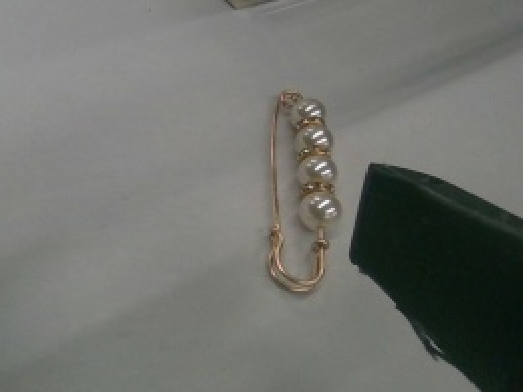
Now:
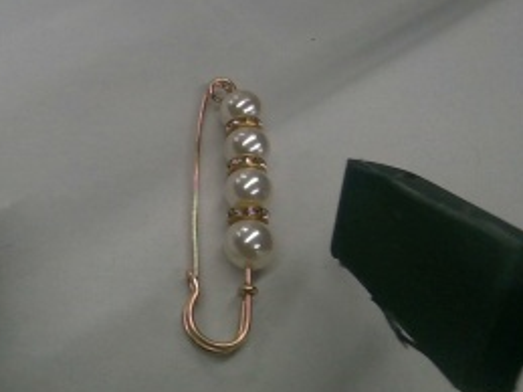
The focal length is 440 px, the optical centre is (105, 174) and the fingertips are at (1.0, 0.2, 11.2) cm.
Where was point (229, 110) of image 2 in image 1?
[298, 113]
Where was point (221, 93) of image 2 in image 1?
[289, 102]
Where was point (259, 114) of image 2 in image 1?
[324, 117]
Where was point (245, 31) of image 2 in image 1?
[305, 58]
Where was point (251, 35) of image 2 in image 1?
[311, 61]
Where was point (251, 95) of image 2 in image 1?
[318, 103]
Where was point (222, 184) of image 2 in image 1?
[294, 169]
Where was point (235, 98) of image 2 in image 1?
[304, 104]
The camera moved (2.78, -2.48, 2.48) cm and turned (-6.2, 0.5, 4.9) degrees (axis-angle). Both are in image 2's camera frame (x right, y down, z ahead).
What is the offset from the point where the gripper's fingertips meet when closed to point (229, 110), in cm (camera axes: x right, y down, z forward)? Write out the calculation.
Match in image 1: (298, 113)
Lens distortion: small
With the camera's turn undone = (298, 113) rotated by (6.2, -0.5, -4.9) degrees = (290, 47)
Shift in y = 47 - 110 = -63 px
Pixels from centre = 47 - 174 = -127 px
Depth = (focal length * move down - pixels from centre * move ahead) / shift = (440 * (-2.48) - (-127) * 2.48) / (-63) = (-1091.2 - (-314.96)) / (-63) = -776.24 / (-63) = 12.3 cm
Right of the camera = (x - centre x) * depth / focal length = (229 - 105) * 12.3 / 440 = 3.5 cm
Down from the camera = (y - centre y) * depth / focal length = (110 - 174) * 12.3 / 440 = -1.8 cm
From the fingertips = (right, down, depth) - fingertips = (3.5, -1.8, 12.3) - (1.0, 0.2, 11.2) = (2.5, -2.0, 1.1) cm
Would closing now pinch that exact spot? no
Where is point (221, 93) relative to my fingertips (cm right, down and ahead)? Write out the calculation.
Match in image 1: (289, 102)
Lens distortion: small
With the camera's turn undone = (289, 102) rotated by (6.2, -0.5, -4.9) degrees = (280, 37)
Shift in x = 280 - 221 = 59 px
Pixels from centre = 280 - 105 = 175 px
Depth = (focal length * move right - pixels from centre * move ahead) / shift = (440 * 2.78 - 175 * 2.48) / 59 = (1223.2 - 434) / 59 = 789.2 / 59 = 13.4 cm
Right of the camera = (x - centre x) * depth / focal length = (221 - 105) * 13.4 / 440 = 3.5 cm
Down from the camera = (y - centre y) * depth / focal length = (93 - 174) * 13.4 / 440 = -2.5 cm
From the fingertips = (right, down, depth) - fingertips = (3.5, -2.5, 13.4) - (1.0, 0.2, 11.2) = (2.5, -2.7, 2.2) cm
Would closing now pinch that exact spot? no
